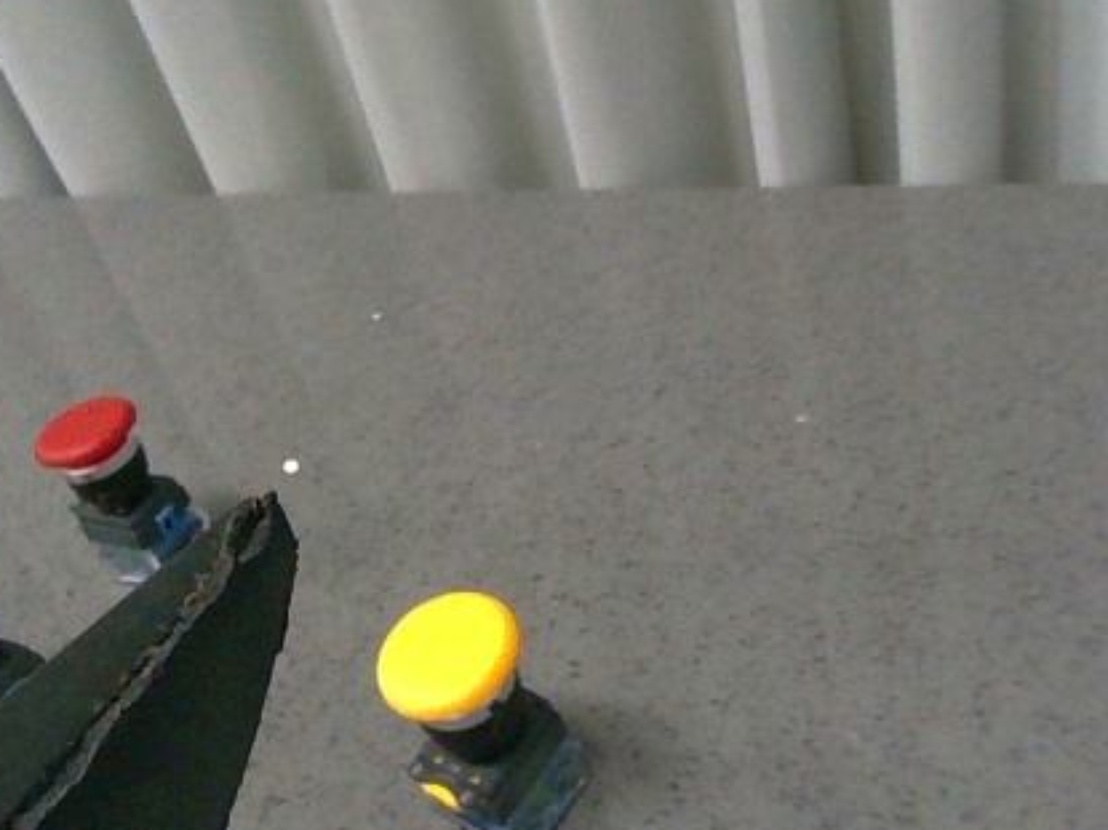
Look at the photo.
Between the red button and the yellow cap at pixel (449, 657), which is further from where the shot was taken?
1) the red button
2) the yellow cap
1) the red button
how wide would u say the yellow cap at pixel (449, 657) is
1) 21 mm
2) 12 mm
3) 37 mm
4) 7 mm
3) 37 mm
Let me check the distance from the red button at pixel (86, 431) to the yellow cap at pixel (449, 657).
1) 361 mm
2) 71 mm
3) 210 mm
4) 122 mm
3) 210 mm
